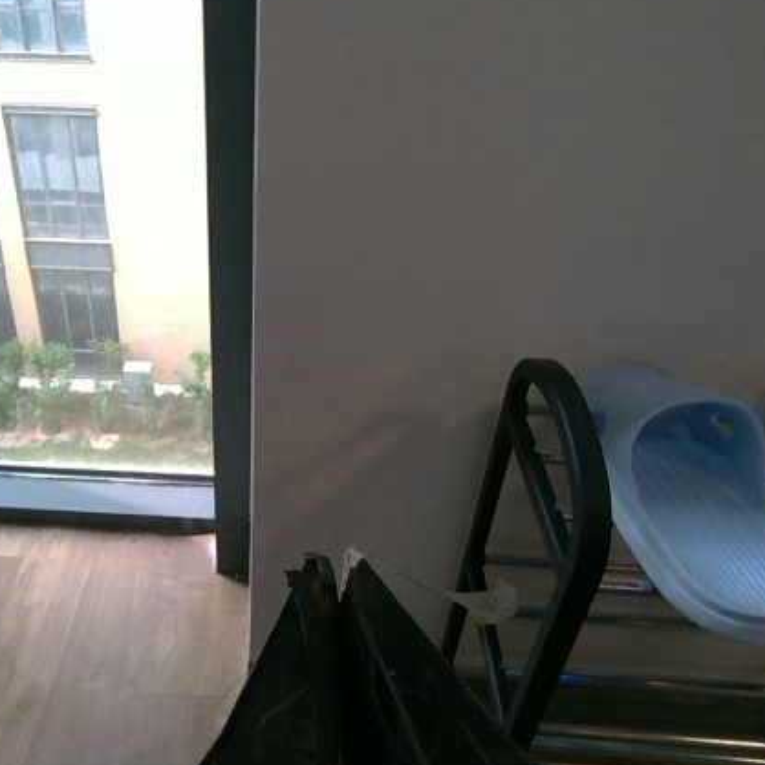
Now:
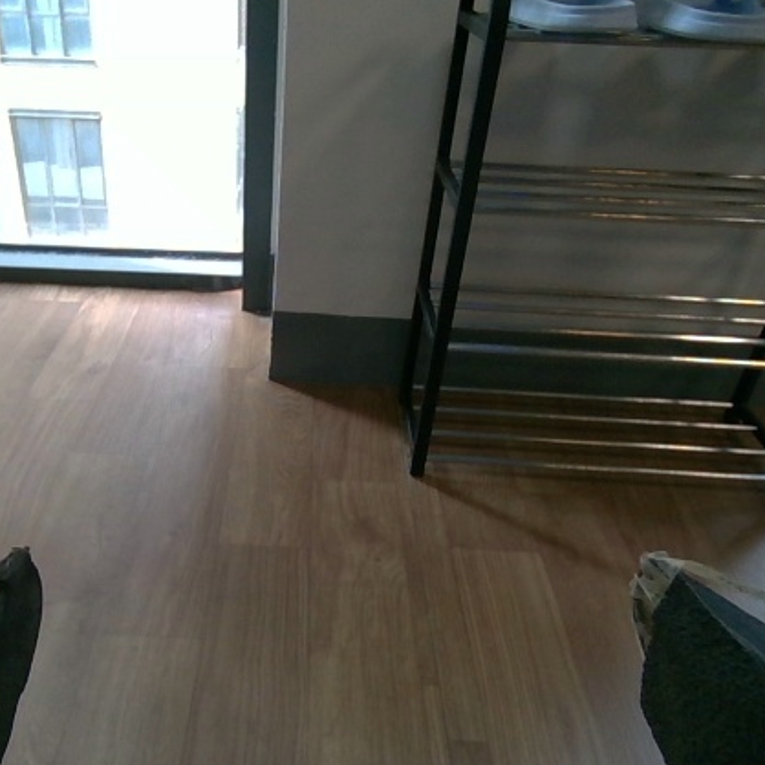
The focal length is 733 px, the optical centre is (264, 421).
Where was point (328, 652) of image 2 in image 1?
hidden
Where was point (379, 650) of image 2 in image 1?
hidden
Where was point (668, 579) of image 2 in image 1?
on the gripper
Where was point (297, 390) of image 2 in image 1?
hidden
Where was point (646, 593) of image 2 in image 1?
on the gripper
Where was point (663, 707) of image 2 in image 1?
on the gripper
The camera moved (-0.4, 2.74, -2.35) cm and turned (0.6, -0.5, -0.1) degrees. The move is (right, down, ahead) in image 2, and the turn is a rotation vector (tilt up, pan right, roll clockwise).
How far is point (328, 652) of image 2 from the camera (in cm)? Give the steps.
In image 1: hidden, so can't triangulate
Estimated depth ~ 71.5 cm
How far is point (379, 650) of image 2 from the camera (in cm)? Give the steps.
In image 1: hidden, so can't triangulate
Estimated depth ~ 71.4 cm
